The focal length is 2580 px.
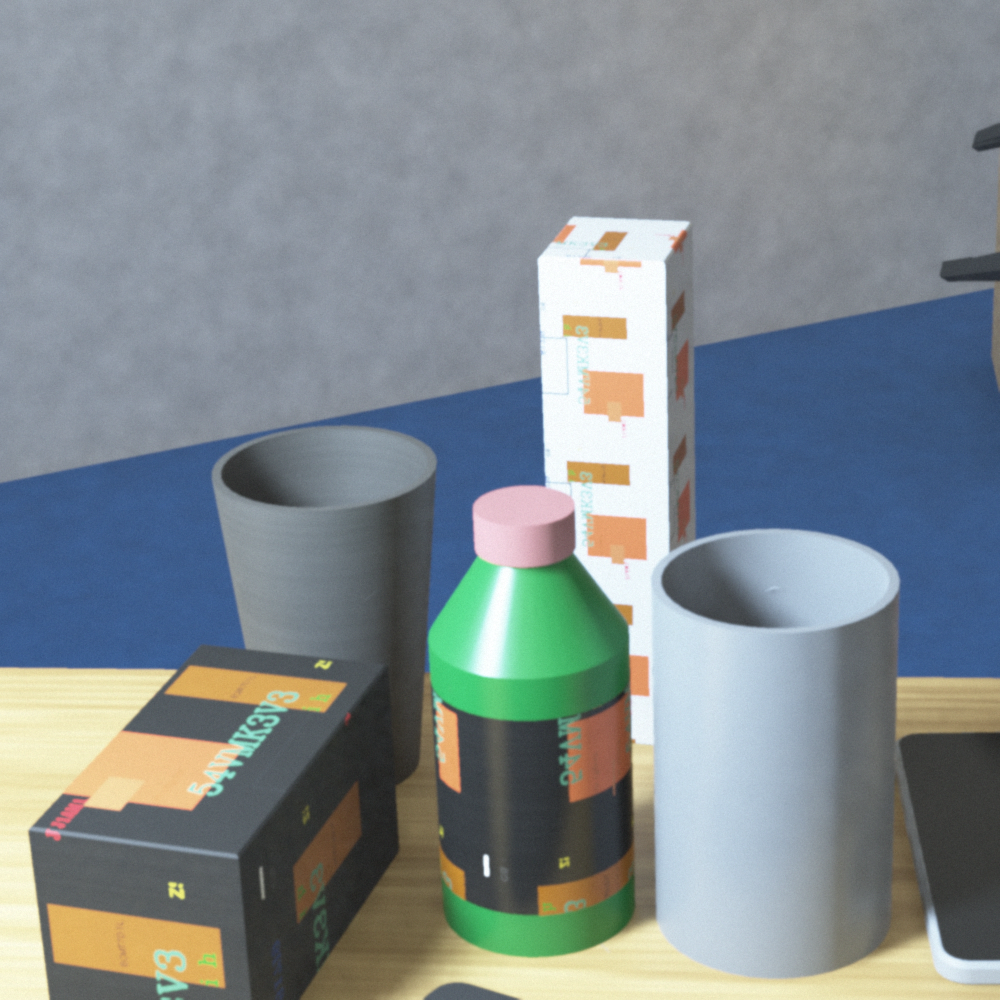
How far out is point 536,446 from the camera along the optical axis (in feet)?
11.37

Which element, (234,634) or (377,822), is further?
(234,634)

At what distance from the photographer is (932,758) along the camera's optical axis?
86.8 cm

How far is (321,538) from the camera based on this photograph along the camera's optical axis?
0.83m

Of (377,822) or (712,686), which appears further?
(377,822)

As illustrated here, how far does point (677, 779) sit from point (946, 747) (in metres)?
0.15

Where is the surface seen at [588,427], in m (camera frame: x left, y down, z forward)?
(-0.029, -0.024, 0.859)

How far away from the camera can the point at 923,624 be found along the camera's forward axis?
292.2cm

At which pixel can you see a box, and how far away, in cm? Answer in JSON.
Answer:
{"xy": [622, 409], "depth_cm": 85.3}

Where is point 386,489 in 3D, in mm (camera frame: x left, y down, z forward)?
(39, -4, 887)

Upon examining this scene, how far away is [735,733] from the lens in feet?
2.42

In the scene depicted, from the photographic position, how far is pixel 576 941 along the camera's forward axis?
0.78 m

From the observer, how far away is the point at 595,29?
3560 mm

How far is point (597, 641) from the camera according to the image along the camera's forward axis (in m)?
0.75

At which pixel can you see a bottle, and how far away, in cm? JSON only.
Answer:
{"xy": [533, 738], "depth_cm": 75.1}

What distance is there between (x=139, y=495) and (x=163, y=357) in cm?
20.9

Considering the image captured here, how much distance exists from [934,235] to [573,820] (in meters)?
3.26

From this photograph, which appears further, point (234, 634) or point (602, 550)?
point (234, 634)

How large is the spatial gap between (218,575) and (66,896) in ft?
7.87
